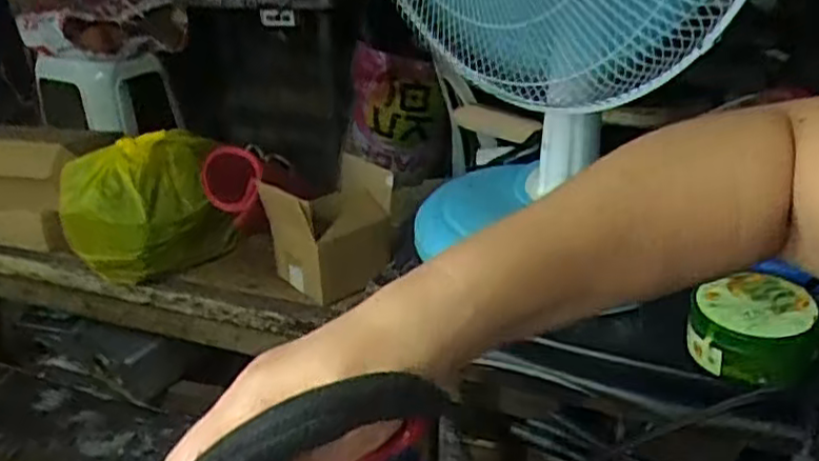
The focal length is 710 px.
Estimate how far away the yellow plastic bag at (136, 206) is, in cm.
112.2
